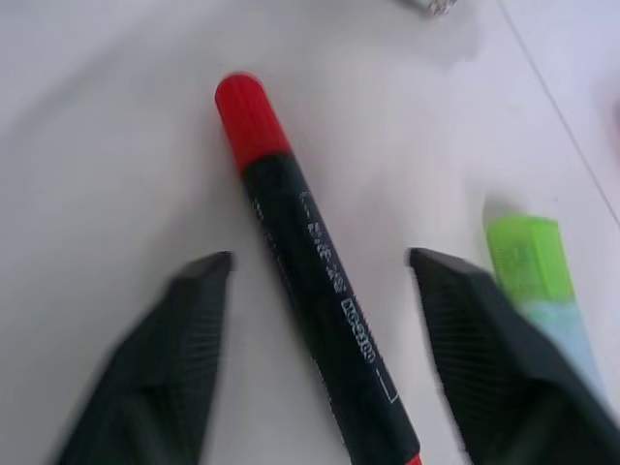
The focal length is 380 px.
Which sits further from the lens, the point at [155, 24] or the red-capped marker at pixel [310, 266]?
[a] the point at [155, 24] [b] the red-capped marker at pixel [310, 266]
[a]
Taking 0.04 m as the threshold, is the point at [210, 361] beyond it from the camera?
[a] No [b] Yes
[b]
